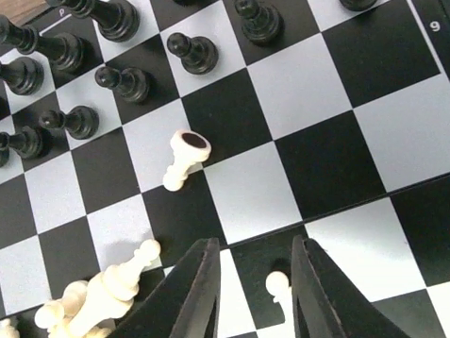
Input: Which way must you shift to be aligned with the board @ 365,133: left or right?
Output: Right.
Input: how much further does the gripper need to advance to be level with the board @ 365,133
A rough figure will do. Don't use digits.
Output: Five centimetres.
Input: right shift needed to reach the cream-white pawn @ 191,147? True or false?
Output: False.
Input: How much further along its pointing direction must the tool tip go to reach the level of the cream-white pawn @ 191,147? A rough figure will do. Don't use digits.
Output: Five centimetres.
